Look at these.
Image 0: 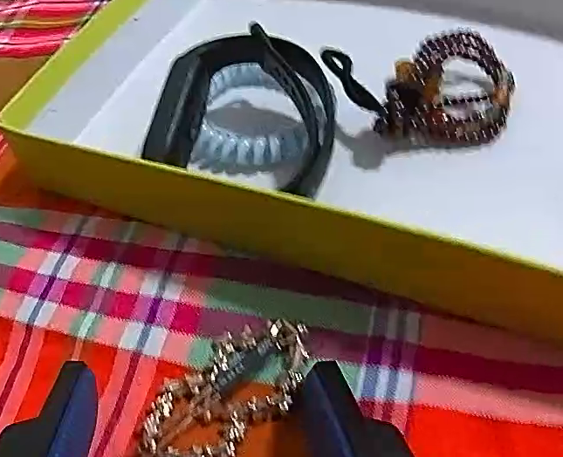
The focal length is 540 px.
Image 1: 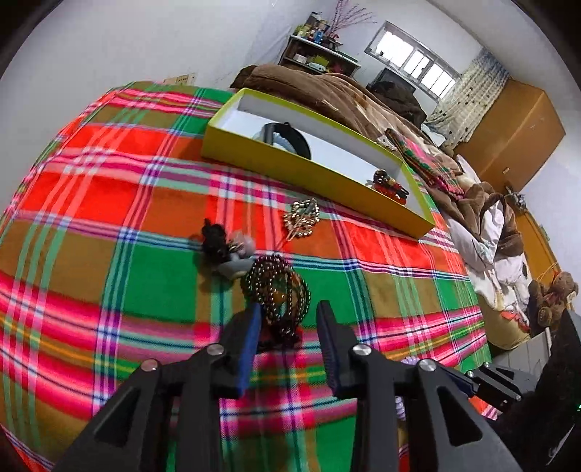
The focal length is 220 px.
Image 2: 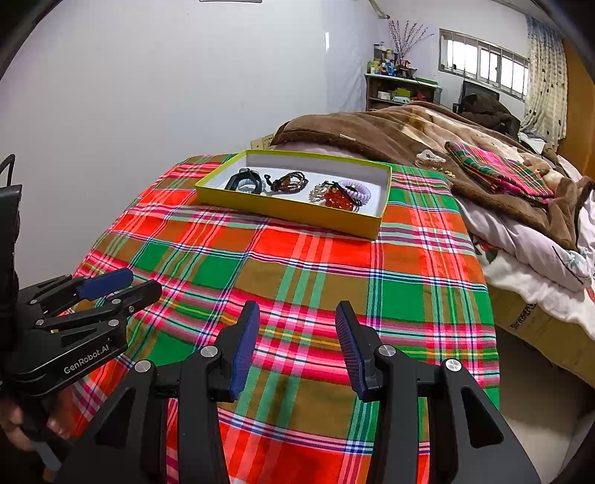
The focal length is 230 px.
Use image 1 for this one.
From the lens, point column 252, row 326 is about 3.8 inches away.
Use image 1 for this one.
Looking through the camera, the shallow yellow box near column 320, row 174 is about 7.5 inches away.
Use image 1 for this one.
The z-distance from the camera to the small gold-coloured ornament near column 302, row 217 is 7.3 inches.
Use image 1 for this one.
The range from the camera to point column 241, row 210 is 6.5 inches.
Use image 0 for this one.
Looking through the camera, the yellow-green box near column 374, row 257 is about 4.9 inches away.
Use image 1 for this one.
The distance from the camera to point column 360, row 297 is 6.4 inches.
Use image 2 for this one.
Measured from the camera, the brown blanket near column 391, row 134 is 21.9 inches away.
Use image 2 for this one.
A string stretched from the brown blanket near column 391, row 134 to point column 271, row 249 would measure 21.2 inches.
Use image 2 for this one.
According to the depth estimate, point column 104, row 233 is 12.4 inches from the camera.
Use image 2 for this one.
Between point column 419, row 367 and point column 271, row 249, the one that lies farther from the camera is point column 271, row 249.
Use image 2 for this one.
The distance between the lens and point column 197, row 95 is 31.2 inches.
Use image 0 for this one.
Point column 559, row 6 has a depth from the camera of 7.5 inches.
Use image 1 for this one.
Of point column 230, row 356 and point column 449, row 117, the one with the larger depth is point column 449, row 117.
